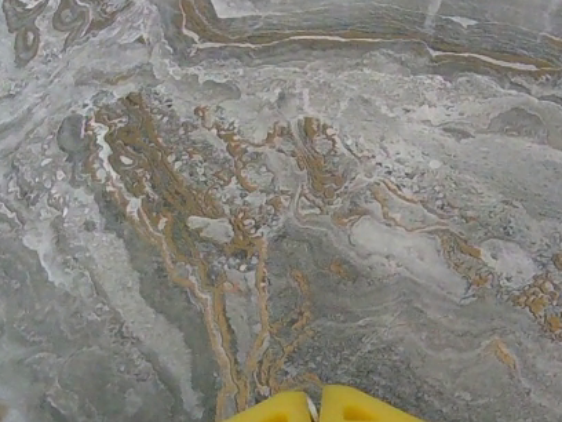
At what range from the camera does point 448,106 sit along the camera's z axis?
0.18m

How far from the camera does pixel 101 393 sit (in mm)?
165

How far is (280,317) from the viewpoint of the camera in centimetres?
16.4

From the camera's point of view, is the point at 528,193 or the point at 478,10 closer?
the point at 528,193

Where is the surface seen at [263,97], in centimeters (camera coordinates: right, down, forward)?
(-0.6, -4.0, 19.1)

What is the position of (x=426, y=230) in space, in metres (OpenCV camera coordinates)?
(0.045, 0.006, 0.166)

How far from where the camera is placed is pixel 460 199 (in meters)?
0.17

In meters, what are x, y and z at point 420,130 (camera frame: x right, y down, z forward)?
(0.047, -0.027, 0.178)

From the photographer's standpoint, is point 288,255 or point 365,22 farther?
point 365,22

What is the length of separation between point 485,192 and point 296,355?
7.8 cm

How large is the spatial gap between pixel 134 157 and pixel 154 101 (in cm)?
2.3

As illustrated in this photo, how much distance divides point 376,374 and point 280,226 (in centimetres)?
5.4

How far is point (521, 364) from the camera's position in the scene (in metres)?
0.15

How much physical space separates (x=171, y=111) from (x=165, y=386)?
0.09 metres

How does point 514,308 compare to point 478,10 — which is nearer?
point 514,308

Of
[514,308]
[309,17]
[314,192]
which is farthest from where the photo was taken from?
[309,17]

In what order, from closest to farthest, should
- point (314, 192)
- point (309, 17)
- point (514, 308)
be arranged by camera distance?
point (514, 308) < point (314, 192) < point (309, 17)

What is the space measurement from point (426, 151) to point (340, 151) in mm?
28

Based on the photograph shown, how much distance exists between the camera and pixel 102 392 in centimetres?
16.5

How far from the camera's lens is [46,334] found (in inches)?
6.87

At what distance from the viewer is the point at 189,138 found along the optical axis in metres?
0.19

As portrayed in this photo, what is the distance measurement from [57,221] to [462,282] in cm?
13.5

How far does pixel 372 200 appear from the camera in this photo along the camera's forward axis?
0.17m
